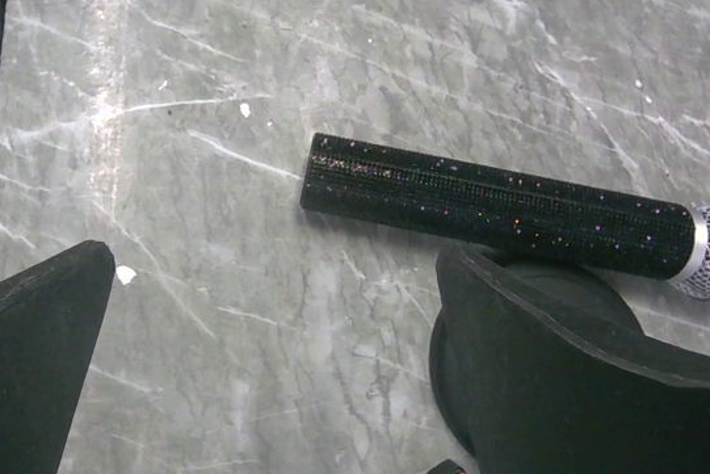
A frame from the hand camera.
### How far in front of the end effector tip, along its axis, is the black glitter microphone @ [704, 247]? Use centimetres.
Around 6.7 centimetres forward.

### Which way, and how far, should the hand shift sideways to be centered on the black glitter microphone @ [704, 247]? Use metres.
It comes to 0.198 metres right.

